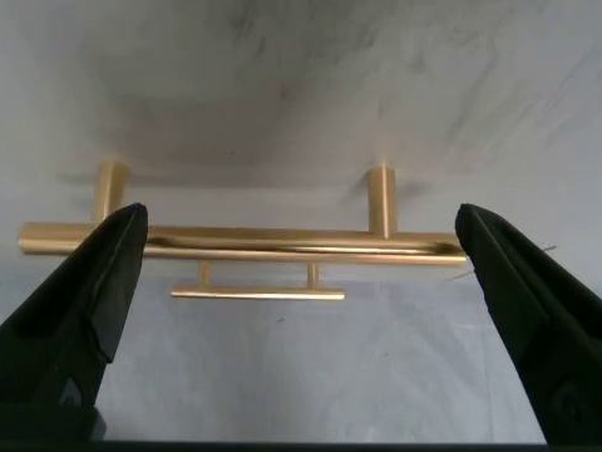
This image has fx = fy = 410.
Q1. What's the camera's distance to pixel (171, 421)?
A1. 479 mm.

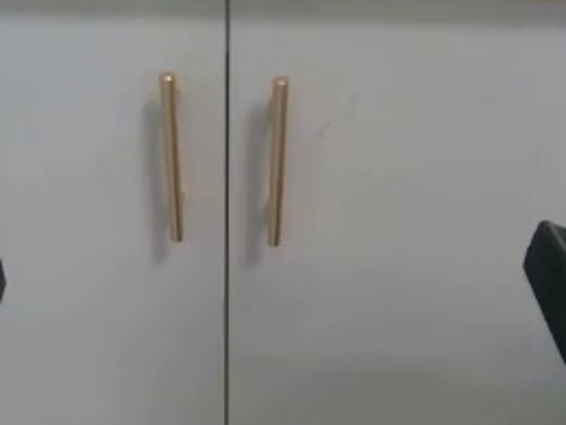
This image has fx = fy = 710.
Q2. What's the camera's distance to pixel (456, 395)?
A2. 718 mm.

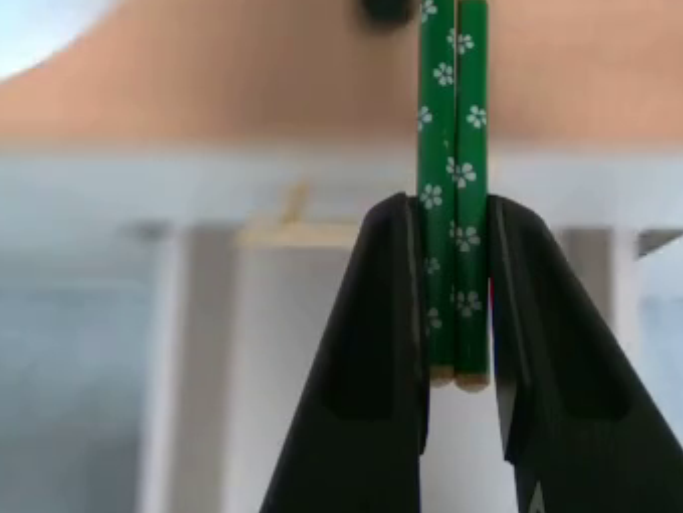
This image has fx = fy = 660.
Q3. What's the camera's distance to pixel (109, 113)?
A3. 241 mm.

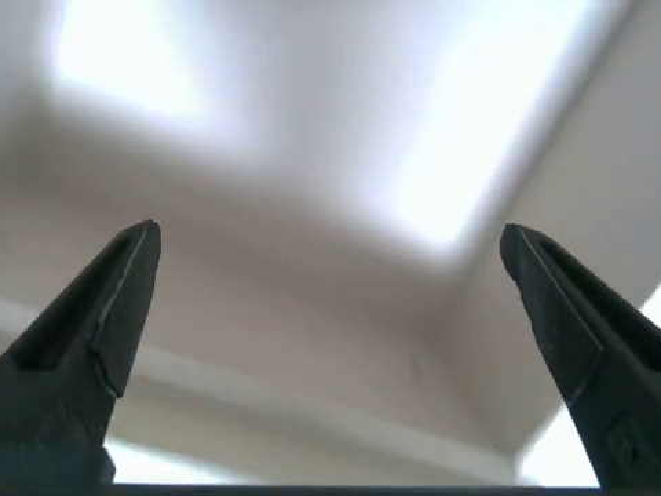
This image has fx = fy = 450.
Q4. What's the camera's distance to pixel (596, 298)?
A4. 98 mm.

